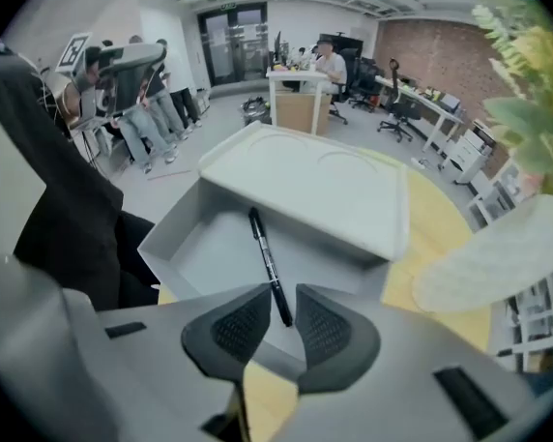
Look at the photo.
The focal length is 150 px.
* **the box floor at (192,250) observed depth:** 18.3 cm.
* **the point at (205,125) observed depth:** 215.5 cm.
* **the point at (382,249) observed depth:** 10.4 cm.
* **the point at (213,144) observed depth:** 174.2 cm.
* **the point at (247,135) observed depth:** 19.9 cm.
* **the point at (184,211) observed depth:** 17.4 cm.
